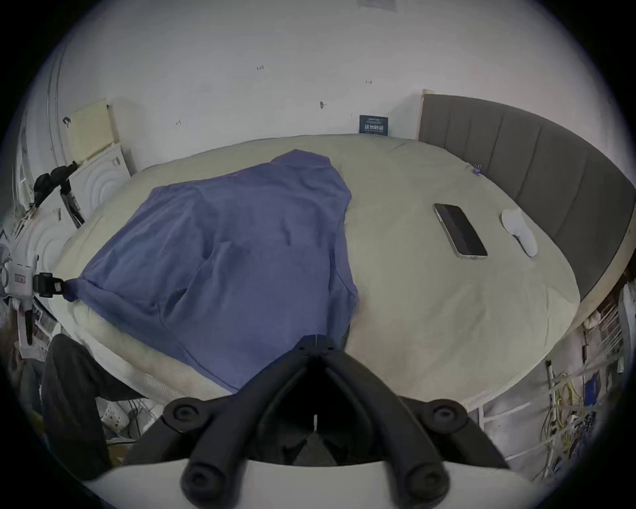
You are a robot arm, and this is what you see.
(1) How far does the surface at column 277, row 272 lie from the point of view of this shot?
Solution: 22.6 cm from the camera.
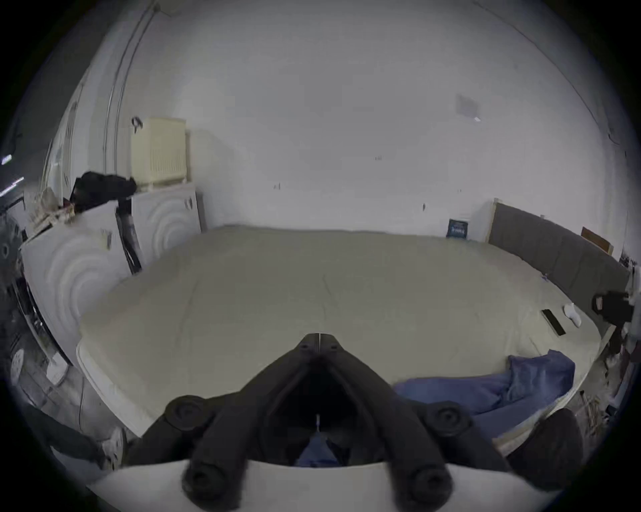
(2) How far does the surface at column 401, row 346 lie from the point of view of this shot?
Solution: 35.9 cm from the camera.
